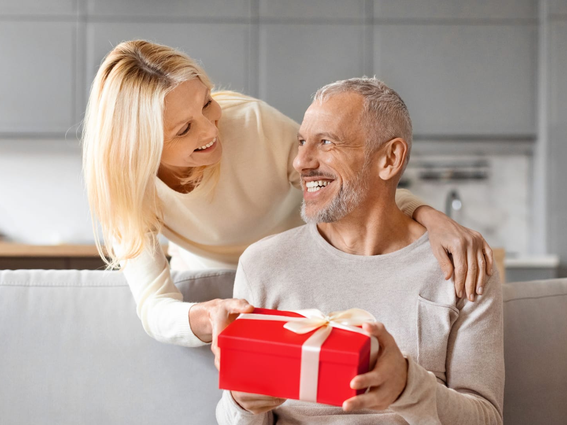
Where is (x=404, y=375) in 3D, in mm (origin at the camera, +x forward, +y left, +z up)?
(904, -185, -249)

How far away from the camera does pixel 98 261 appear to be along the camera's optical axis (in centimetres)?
342

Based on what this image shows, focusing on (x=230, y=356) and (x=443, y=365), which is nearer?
(x=230, y=356)

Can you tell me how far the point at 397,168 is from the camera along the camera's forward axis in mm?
1339

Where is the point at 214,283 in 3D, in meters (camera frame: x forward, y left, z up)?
(1.50, 0.17, -0.18)

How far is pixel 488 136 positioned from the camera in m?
3.82

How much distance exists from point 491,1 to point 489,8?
0.16 feet

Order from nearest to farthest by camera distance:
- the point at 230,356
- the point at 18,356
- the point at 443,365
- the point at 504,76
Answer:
1. the point at 230,356
2. the point at 443,365
3. the point at 18,356
4. the point at 504,76

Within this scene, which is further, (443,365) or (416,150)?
(416,150)

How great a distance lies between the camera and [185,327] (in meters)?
1.27

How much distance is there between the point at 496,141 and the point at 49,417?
3265 millimetres

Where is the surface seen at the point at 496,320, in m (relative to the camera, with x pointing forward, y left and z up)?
(1.21, -0.44, -0.22)

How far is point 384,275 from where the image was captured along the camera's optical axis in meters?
1.27

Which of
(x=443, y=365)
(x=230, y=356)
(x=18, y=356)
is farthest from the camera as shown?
(x=18, y=356)

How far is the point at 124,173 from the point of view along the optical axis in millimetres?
1398

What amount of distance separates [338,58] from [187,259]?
2.32 metres

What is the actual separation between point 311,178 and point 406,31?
278cm

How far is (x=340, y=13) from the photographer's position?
3.80 metres

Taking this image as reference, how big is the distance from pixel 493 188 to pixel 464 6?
1.23 metres

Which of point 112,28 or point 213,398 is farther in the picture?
point 112,28

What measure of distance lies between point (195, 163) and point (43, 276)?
18.8 inches

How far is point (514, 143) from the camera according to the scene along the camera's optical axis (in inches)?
152

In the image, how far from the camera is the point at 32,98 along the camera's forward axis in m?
3.82
